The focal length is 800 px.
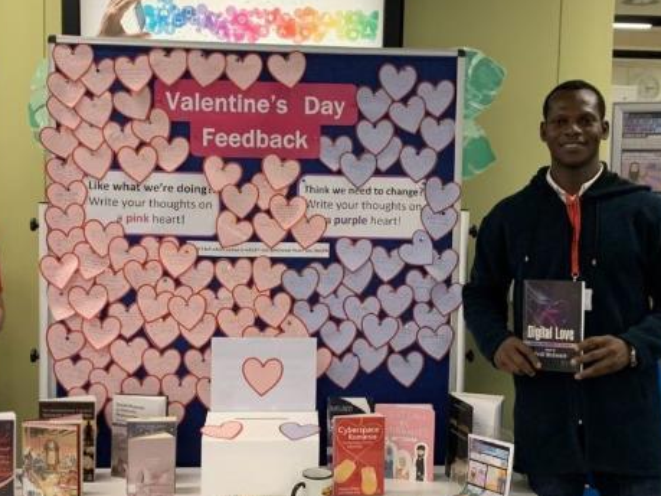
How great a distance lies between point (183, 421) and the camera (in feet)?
7.25

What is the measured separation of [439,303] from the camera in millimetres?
2299

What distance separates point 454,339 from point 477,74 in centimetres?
96

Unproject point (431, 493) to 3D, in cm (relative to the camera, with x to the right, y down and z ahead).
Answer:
(26, 64, 210)

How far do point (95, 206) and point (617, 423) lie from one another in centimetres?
149

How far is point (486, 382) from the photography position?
9.29 feet

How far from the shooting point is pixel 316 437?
6.61 ft

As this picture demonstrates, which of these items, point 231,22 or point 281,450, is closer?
point 281,450

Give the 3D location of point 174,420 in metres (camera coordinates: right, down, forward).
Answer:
(-0.40, 0.44, 2.01)

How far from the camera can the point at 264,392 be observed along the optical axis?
2140 mm

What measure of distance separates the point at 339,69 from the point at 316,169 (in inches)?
11.3

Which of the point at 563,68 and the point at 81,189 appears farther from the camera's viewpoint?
the point at 563,68

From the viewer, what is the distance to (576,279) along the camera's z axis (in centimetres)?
215

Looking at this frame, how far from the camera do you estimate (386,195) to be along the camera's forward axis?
227cm

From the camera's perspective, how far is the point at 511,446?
2.00 metres

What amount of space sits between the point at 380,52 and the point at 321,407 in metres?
1.01

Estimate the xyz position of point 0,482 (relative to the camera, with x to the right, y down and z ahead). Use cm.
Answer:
(-81, 57, 189)

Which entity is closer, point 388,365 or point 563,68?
point 388,365

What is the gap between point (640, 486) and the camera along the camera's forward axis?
2.15 meters

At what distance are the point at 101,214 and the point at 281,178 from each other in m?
0.51

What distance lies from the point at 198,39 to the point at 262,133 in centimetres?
54
